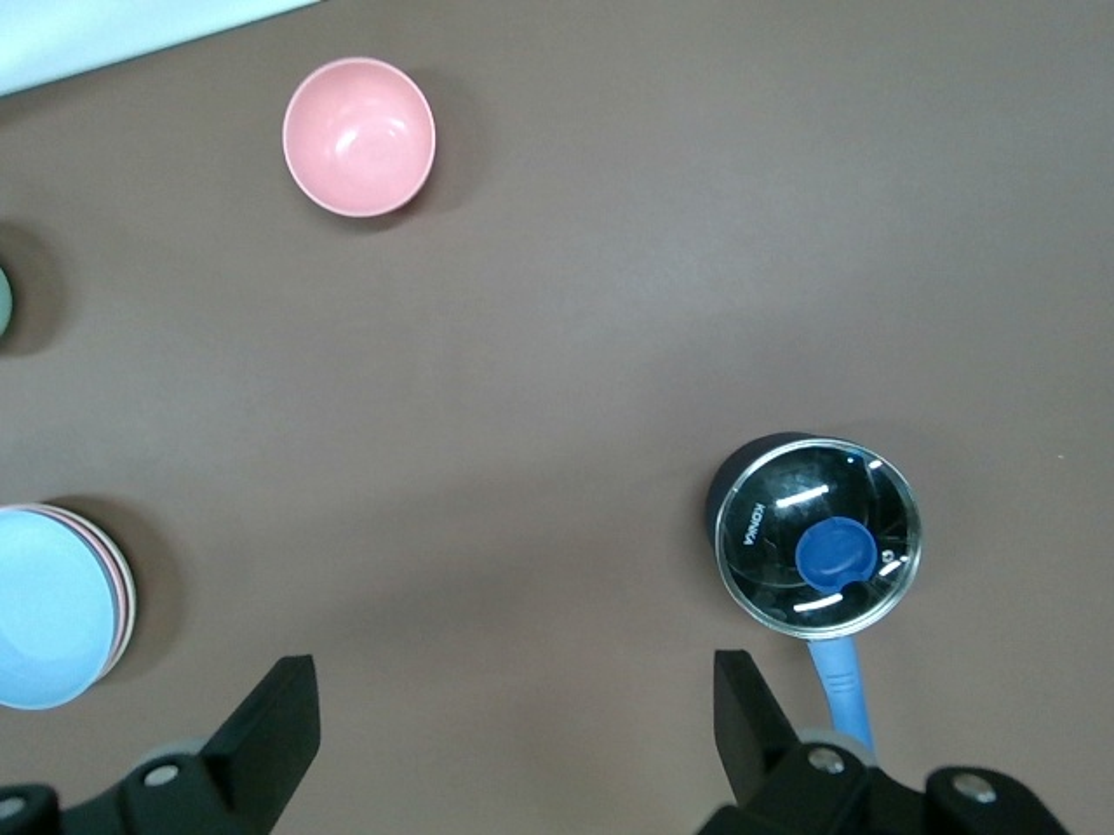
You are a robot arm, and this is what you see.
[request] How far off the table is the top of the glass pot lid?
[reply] about 121 millimetres
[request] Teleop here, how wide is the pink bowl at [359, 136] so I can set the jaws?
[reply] about 137 millimetres
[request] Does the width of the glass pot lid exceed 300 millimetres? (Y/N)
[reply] N
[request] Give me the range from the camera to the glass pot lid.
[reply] about 526 millimetres
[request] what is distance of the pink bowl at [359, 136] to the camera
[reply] about 632 millimetres
